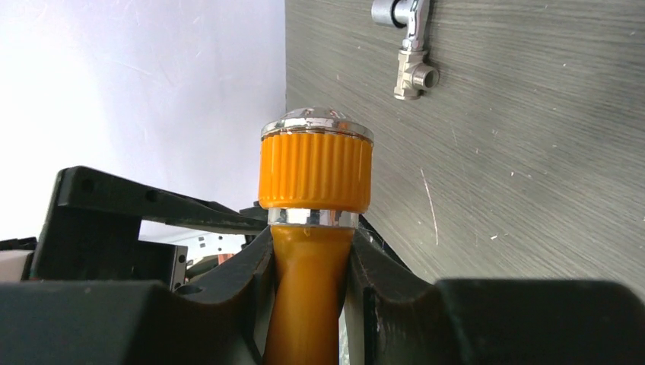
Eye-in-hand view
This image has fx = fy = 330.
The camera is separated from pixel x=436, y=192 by 13in.
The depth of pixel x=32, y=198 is 26in.
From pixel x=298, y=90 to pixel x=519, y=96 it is 17in.
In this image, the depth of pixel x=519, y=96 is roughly 9in.
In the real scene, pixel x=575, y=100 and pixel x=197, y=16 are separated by 25in, point to point.
